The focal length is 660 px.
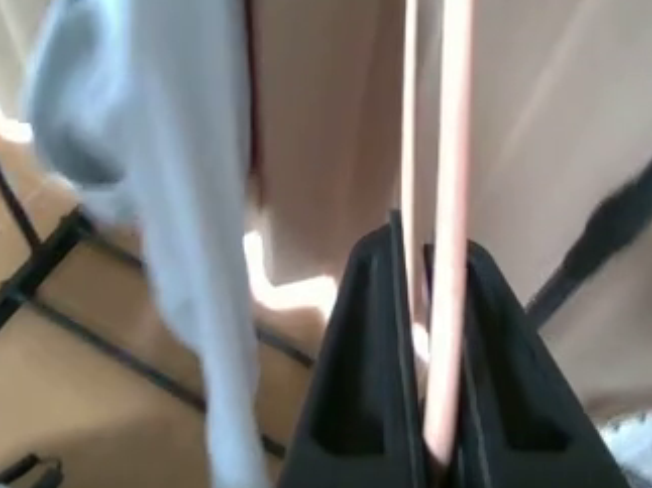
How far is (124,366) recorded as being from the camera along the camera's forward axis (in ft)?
3.463

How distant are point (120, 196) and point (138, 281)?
75.8 cm

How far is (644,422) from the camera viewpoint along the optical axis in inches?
30.09

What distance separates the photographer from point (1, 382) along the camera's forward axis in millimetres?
1029

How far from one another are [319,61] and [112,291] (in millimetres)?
603

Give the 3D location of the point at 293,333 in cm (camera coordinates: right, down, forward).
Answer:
(-5.2, 15.4, 112.5)

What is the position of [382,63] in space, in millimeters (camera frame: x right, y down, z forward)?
(62, -191, 707)

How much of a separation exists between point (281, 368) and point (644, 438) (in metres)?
0.566

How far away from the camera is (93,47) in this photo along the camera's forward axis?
342 mm

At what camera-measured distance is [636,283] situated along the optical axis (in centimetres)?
76.5

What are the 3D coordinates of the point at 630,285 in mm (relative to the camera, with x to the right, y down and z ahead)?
(366, 49, 765)

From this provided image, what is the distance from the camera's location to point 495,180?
30.79 inches

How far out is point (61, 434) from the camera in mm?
1003

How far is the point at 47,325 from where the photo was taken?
107.4cm

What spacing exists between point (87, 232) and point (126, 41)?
885mm

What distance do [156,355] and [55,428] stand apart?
0.179 m

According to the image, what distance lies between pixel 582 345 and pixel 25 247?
885 mm

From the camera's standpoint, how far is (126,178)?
38.5 centimetres
